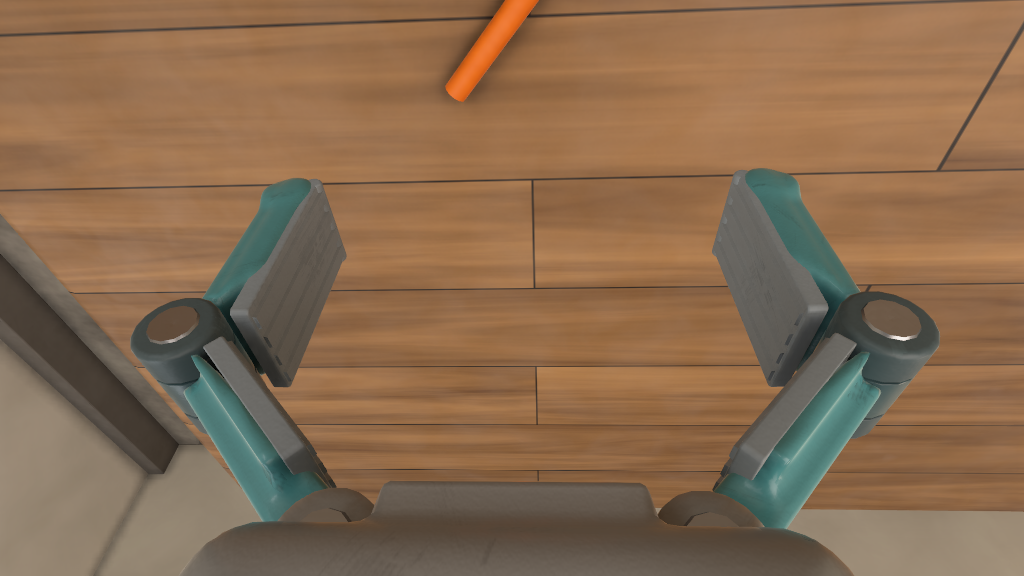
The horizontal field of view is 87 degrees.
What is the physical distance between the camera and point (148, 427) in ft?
6.100

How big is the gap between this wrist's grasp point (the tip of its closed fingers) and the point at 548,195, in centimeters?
19.3

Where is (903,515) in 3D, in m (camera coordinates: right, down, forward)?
(1.251, 0.727, 1.720)

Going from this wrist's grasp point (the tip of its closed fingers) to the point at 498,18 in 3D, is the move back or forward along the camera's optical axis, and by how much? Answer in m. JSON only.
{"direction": "forward", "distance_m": 0.110}

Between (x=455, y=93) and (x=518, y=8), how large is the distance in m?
0.050

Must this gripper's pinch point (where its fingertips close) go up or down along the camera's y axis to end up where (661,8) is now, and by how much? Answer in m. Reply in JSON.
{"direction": "up", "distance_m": 0.111}

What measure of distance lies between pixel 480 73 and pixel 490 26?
22 mm

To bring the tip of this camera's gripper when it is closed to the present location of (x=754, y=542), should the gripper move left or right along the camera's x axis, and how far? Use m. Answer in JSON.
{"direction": "right", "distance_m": 0.021}

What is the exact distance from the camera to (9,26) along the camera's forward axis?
26.3cm

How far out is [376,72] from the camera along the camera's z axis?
0.899 feet

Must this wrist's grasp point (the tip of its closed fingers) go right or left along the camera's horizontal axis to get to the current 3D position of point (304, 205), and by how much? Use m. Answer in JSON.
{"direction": "left", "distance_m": 0.050}

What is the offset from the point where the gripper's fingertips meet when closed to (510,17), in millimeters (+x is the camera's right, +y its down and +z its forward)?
(-4, -103, 108)

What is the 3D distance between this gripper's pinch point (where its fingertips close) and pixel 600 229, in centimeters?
21.3

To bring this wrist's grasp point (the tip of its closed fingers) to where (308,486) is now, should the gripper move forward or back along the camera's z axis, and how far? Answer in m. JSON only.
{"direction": "back", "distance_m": 0.054}

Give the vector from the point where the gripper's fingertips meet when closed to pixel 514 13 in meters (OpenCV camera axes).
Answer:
(-0.002, -0.104, 0.106)

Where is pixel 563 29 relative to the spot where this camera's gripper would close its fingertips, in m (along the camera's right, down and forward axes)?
(0.021, -0.105, 0.122)

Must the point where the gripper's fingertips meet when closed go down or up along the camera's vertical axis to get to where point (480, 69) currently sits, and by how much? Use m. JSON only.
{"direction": "up", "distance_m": 0.087}

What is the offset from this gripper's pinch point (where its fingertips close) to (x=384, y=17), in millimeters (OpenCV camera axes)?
(-64, -110, 120)

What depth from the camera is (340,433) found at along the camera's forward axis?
527mm
